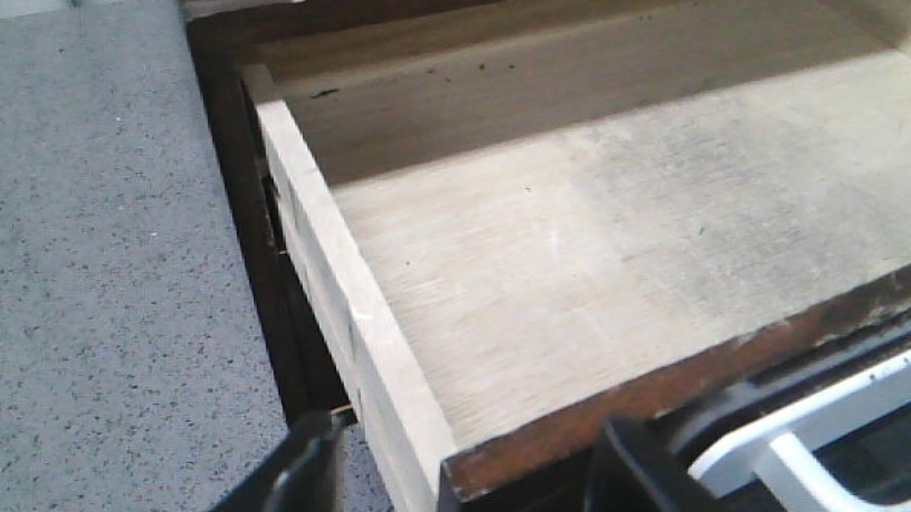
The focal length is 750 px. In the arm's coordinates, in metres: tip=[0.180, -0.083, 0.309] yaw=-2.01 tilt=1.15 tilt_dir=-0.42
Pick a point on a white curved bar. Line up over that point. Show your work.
White curved bar: at (815, 492)
Where the gripper would land: (467, 477)
Gap right in the image ~ 0.065 m
Gap up in the image ~ 0.010 m
Image right, in the arm's axes = (cos(yaw), sin(yaw)) = (cos(-2.01), sin(-2.01)) = (-0.425, -0.905)
Image up, in the arm's axes = (-sin(yaw), cos(yaw)) = (0.905, -0.425)
Move = gap right * image right + gap up * image up = 0.065 * (-0.425, -0.905) + 0.010 * (0.905, -0.425) = (-0.019, -0.063) m
Target = tip + move = (0.180, -0.083) + (-0.019, -0.063) = (0.161, -0.146) m
Distance to move = sqrt((-0.019)**2 + (-0.063)**2) = 0.066 m
Lined up before the move (within 0.02 m)? 0.066 >= 0.02, so no
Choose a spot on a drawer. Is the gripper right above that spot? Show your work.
Drawer: at (622, 254)
Where the gripper would land: (467, 477)
Gap right in the image ~ 0.058 m
Gap up in the image ~ 0.144 m
Image right, in the arm's axes = (cos(yaw), sin(yaw)) = (cos(-2.01), sin(-2.01)) = (-0.425, -0.905)
Image up, in the arm's axes = (-sin(yaw), cos(yaw)) = (0.905, -0.425)
Move = gap right * image right + gap up * image up = 0.058 * (-0.425, -0.905) + 0.144 * (0.905, -0.425) = (0.106, -0.114) m
Target = tip + move = (0.180, -0.083) + (0.106, -0.114) = (0.286, -0.197) m
Distance to move = sqrt(0.106**2 + (-0.114)**2) = 0.156 m
Lined up (within 0.02 m)? 0.156 >= 0.02, so no
